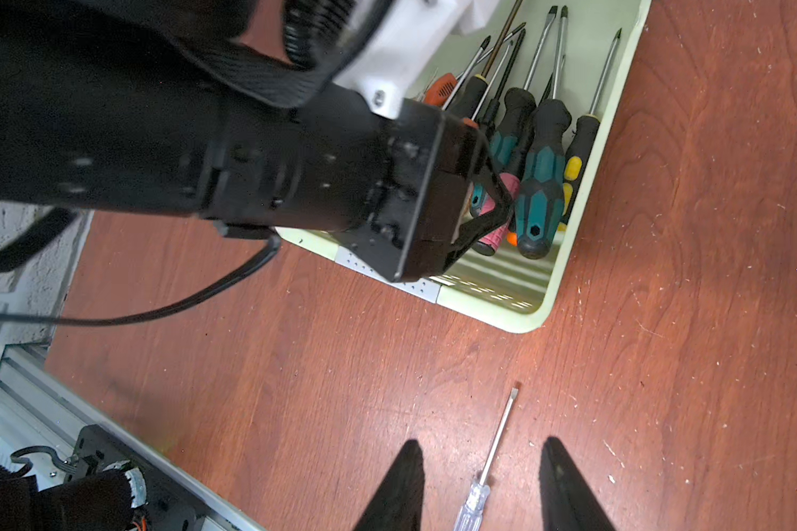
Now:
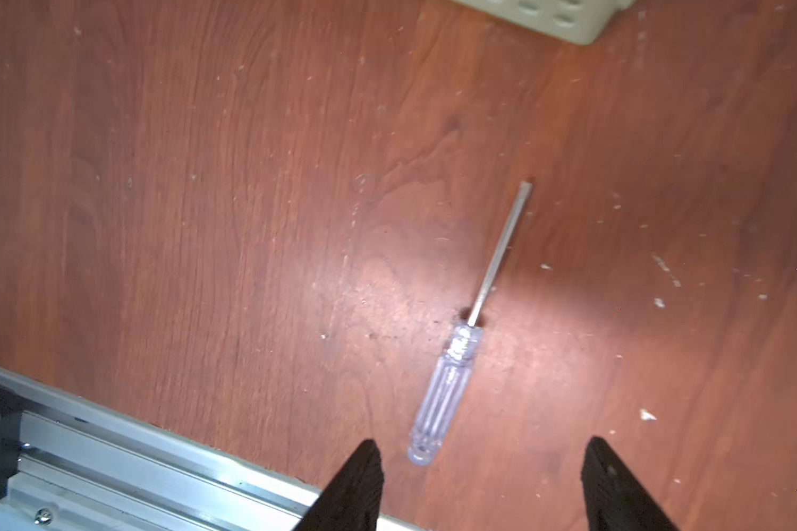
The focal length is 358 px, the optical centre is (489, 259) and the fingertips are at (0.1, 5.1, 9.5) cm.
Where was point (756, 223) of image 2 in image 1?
[671, 424]
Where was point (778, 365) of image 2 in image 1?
out of view
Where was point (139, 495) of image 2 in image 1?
out of view
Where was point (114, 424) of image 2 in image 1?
out of view
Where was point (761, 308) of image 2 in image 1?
[688, 490]
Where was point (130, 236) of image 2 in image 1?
[290, 404]
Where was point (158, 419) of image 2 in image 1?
out of view
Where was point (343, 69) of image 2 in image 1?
[415, 314]
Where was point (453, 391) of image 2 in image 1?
out of view
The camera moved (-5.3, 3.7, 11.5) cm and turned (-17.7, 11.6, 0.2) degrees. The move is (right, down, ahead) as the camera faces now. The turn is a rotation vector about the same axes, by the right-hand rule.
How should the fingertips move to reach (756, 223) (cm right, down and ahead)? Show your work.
In image 1: (671, 424)
Lens distortion: small
With the camera's turn undone = (671, 424) rotated by (17.7, -11.6, -0.2) degrees = (577, 296)
Disparity in x = 577 - 756 = -179 px
Pixels from centre = 577 - 489 = 88 px
Depth = (focal length · move right - pixels from centre · move ahead) / disparity = (358 · (-5.3) - 88 · 11.5) / (-179) = (-1897.4 - 1012) / (-179) = -2909.4 / (-179) = 16.3 cm
Right of the camera = (x - centre x) · depth / focal length = (756 - 489) · 16.3 / 358 = 12.2 cm
Down from the camera = (y - centre y) · depth / focal length = (223 - 259) · 16.3 / 358 = -1.6 cm
Offset = (right, down, depth) - fingertips = (12.2, -1.6, 16.3) - (0.1, 5.1, 9.5) = (12.1, -6.7, 6.8) cm
Between the fingers? no
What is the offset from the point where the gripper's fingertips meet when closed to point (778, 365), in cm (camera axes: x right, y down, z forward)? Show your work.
In image 1: out of view, so can't triangulate
Depth ≈ 17.5 cm
Right of the camera ≈ 14.2 cm
Down from the camera ≈ 4.9 cm
Offset = (right, down, depth) - fingertips = (14.2, 4.9, 17.5) - (0.1, 5.1, 9.5) = (14.1, -0.2, 8.0) cm
Between the fingers? no
